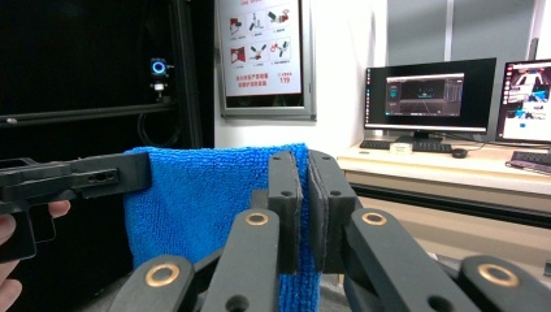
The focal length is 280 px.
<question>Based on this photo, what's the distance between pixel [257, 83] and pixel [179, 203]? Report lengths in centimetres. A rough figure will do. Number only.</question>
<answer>142</answer>
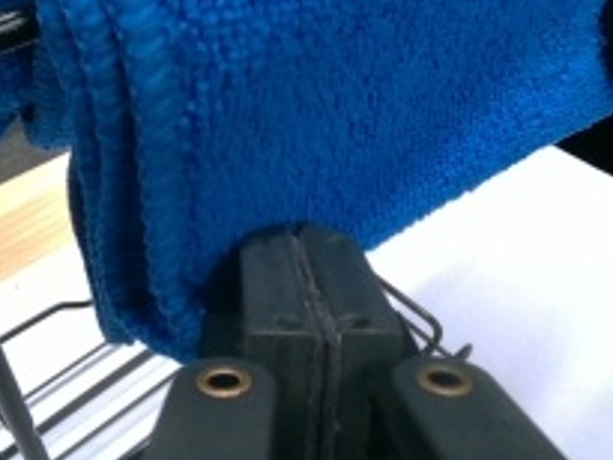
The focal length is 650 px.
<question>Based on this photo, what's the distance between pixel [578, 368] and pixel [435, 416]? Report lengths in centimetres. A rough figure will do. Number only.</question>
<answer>35</answer>
